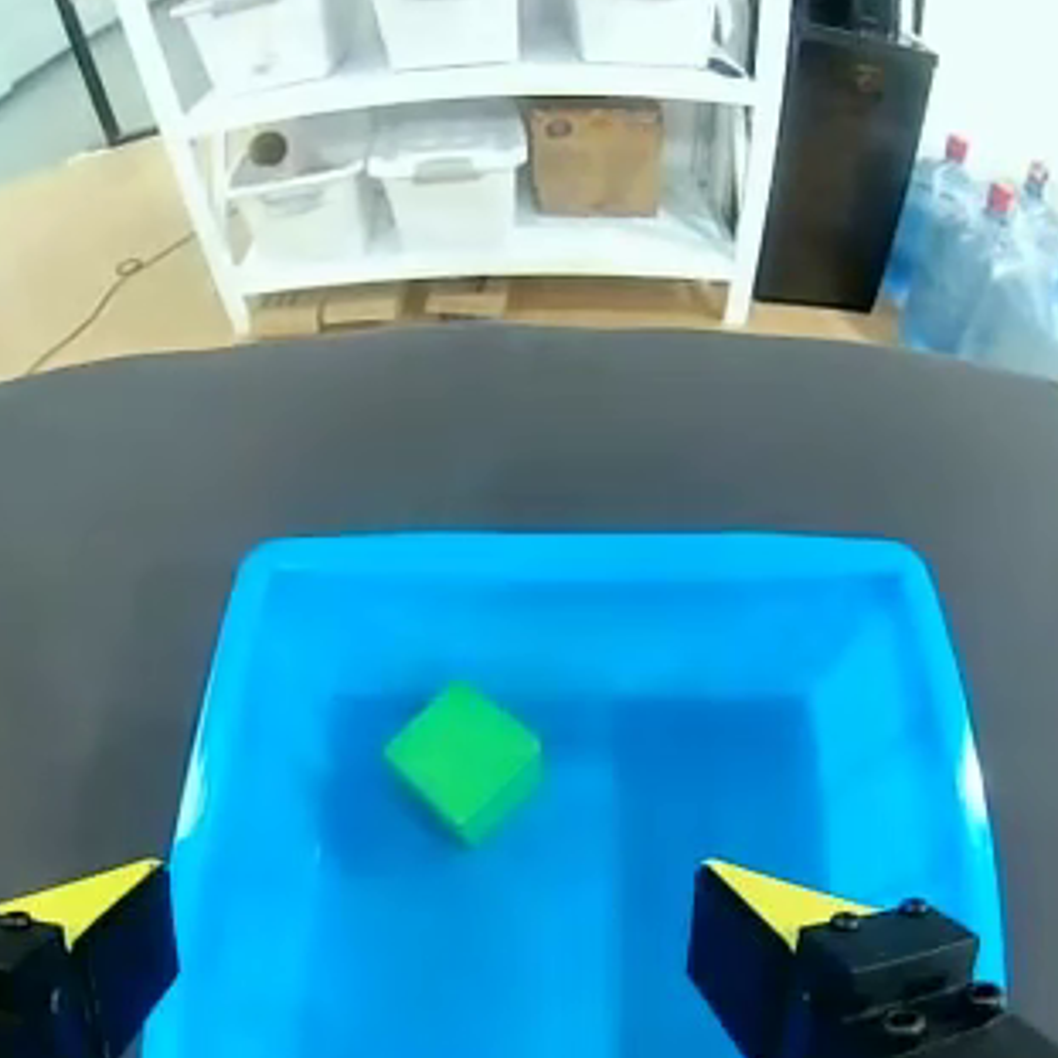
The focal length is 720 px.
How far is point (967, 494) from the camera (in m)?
0.24
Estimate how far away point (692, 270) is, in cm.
127.0
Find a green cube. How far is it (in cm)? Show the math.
Position in the image: (460, 756)
Edges: (425, 802), (511, 716)
Span in the image = √((511 - 425)² + (802 - 716)²) = 122 px
True span ≈ 3.1 cm
Distance = focal length · true span / span in the image = 720 · 3.1 / 122 = 18.3 cm
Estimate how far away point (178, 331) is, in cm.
152.0
